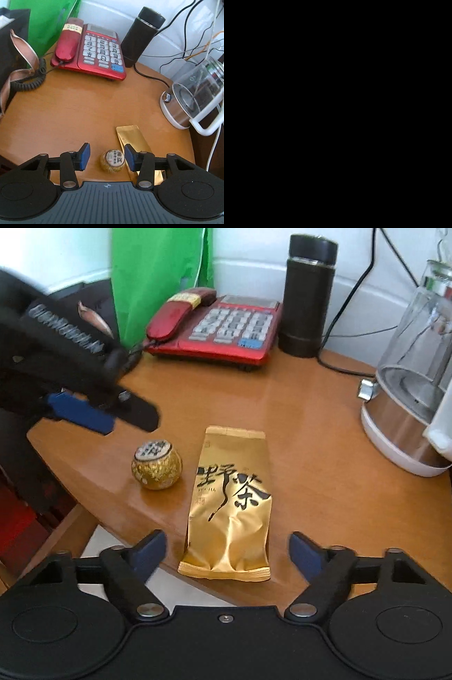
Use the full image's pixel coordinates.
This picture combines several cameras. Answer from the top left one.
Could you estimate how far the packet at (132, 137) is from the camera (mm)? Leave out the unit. 244
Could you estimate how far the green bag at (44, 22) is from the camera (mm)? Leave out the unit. 272
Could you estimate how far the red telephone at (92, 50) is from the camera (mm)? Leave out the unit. 278
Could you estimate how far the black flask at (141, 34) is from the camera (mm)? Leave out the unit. 294
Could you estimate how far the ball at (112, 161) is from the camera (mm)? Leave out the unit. 171
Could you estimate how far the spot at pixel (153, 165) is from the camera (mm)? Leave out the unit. 77
